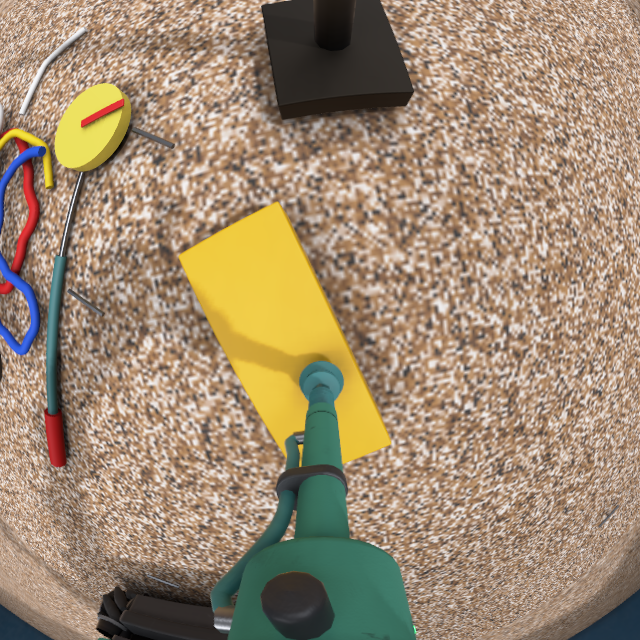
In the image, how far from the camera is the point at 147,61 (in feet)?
0.791

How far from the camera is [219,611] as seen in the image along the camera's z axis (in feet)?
0.174

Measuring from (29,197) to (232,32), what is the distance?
12.55 inches

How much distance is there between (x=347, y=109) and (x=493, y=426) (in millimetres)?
372

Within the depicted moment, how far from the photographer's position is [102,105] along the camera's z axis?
0.221 meters

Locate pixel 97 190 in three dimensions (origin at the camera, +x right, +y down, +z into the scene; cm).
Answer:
(-25.1, -14.6, 26.9)

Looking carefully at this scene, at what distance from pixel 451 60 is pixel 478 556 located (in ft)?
2.273

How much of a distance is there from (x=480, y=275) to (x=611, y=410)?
0.339 meters

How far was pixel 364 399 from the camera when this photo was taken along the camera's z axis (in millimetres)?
244

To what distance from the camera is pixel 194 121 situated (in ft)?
0.849

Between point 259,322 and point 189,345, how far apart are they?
11.1cm

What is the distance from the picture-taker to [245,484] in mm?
328

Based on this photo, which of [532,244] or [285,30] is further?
[532,244]

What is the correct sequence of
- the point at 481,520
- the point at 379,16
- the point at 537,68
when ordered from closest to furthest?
the point at 379,16
the point at 537,68
the point at 481,520

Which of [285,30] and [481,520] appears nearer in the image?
[285,30]

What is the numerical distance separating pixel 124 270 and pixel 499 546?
0.659 m

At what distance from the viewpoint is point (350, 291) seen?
0.289 meters

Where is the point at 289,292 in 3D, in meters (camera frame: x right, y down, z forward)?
(-0.022, -0.020, 0.229)

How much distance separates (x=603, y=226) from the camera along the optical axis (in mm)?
272

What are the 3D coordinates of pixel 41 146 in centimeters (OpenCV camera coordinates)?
(-33.9, -21.1, 23.0)

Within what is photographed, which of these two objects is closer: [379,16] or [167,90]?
[379,16]

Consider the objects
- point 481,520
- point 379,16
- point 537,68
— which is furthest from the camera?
point 481,520

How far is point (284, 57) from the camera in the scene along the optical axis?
208 millimetres
